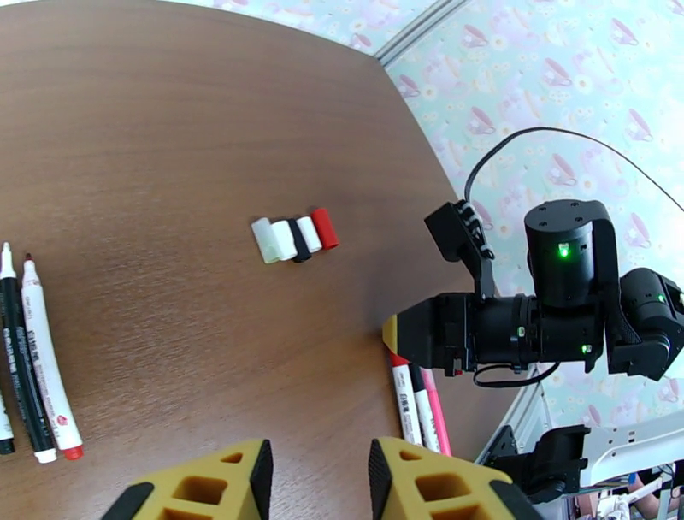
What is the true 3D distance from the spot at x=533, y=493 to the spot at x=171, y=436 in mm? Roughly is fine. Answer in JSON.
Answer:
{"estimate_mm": 378}
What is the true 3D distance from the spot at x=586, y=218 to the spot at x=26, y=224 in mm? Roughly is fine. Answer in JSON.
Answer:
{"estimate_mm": 388}
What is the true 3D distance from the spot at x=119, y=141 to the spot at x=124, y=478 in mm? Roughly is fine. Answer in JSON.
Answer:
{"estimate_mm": 252}
